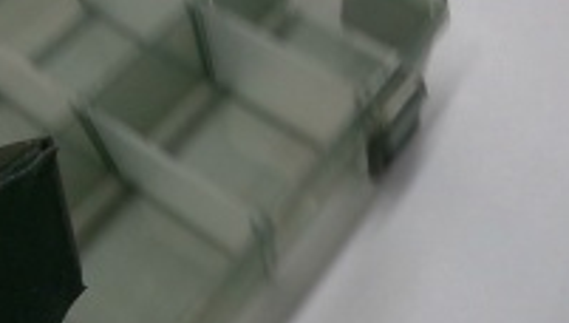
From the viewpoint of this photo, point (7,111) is 227mm away.
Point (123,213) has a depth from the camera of 205mm.
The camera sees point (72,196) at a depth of 198mm.
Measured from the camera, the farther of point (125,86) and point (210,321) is point (125,86).
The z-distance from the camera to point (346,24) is 235mm.
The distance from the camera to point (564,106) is 223mm.
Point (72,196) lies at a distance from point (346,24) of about 115mm.
